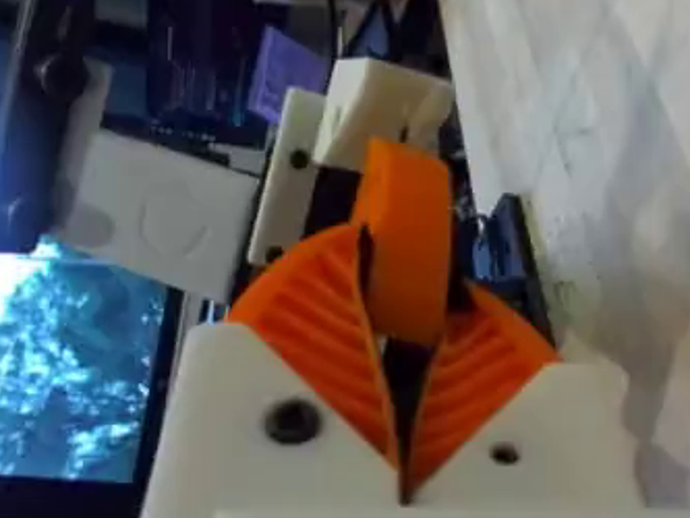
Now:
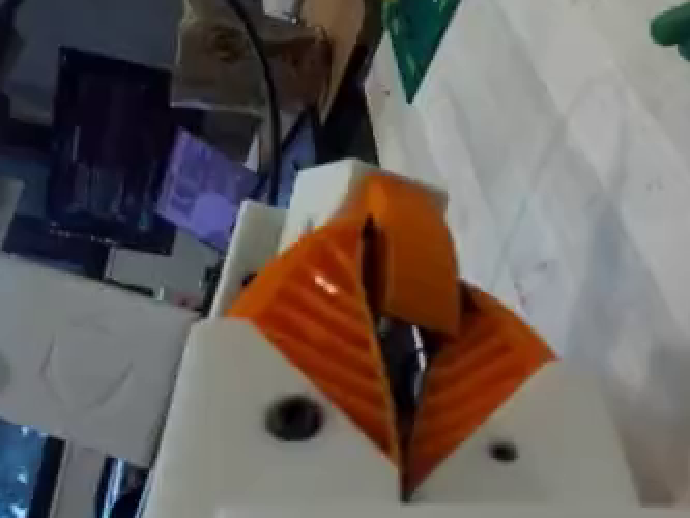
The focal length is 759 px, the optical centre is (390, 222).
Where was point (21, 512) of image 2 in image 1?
[146, 390]
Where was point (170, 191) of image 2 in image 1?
[260, 88]
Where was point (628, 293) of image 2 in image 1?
[654, 150]
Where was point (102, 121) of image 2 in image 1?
[192, 22]
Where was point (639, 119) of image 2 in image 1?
out of view
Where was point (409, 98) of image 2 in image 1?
out of view
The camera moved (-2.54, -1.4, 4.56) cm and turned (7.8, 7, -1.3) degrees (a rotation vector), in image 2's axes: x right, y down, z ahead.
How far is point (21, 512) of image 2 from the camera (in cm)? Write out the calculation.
Match in image 1: (146, 390)
Lens distortion: small
Corrected for the turn = (146, 390) rotated by (-7.8, -7, 1.3) degrees = (21, 507)
Shift in y = 507 − 512 = -5 px, too small to triangulate
Depth ≈ 345.2 cm
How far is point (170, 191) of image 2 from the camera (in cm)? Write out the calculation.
Match in image 1: (260, 88)
Lens distortion: small
Corrected for the turn = (260, 88) rotated by (-7.8, -7, 1.3) degrees = (167, 186)
Shift in y = 186 − 191 = -5 px, too small to triangulate
Depth ≈ 210.6 cm
